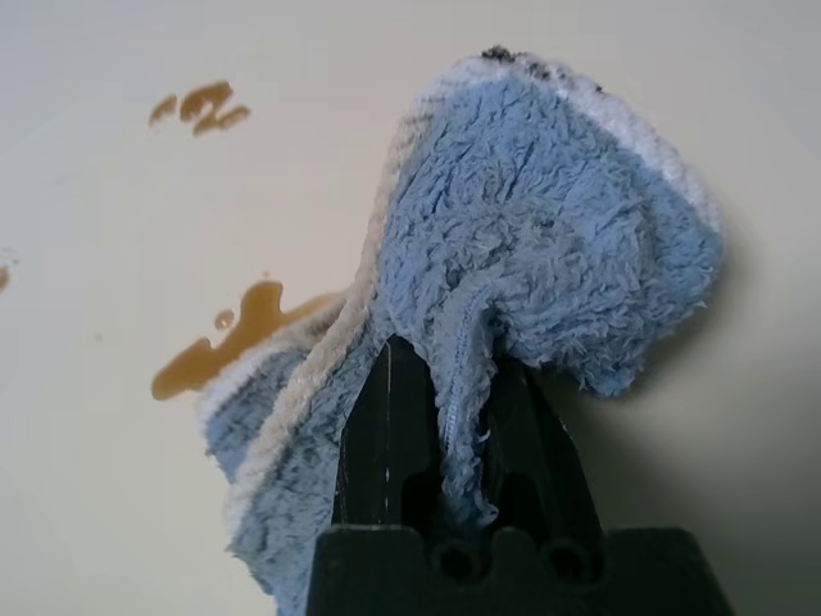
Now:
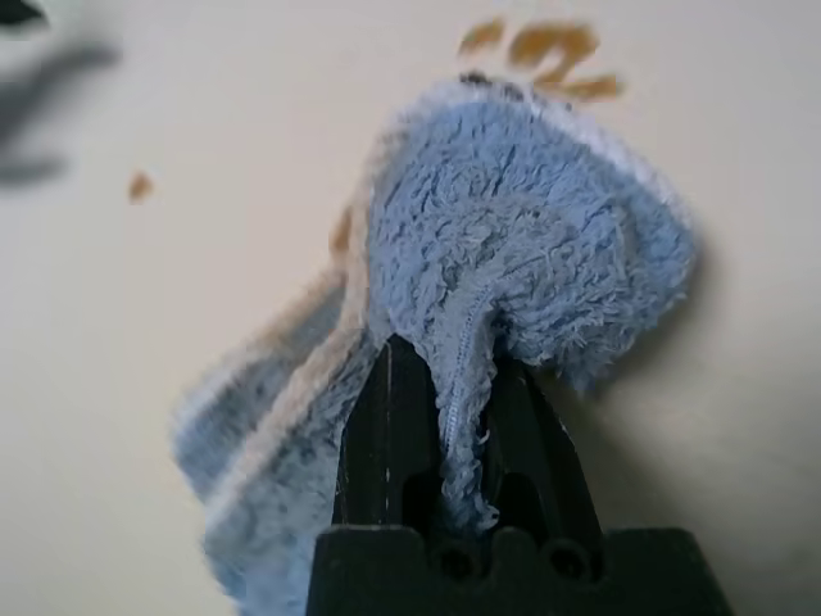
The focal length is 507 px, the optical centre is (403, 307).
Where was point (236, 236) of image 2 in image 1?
[42, 335]
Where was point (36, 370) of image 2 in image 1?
out of view
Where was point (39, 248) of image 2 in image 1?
out of view
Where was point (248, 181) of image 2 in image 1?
[47, 295]
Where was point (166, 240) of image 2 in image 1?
out of view
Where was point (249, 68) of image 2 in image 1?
[42, 221]
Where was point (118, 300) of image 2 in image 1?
out of view
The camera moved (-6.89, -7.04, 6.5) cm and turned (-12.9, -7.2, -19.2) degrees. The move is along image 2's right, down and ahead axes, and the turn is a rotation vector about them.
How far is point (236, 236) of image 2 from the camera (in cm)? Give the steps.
Same point in image 1: (42, 335)
Lens distortion: small
With the camera's turn undone = (42, 335) rotated by (12.9, 7.2, 19.2) degrees = (147, 118)
Shift in y = 118 - 236 = -118 px
Pixels from centre = 118 - 307 = -189 px
Depth = (focal length * move down - pixels from centre * move ahead) / shift = (507 * (-7.04) - (-189) * 6.5) / (-118) = (-3569.28 - (-1228.5)) / (-118) = -2340.78 / (-118) = 19.8 cm
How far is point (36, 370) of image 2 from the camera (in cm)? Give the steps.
Same point in image 1: out of view, so can't triangulate
Estimated depth ≈ 21.3 cm
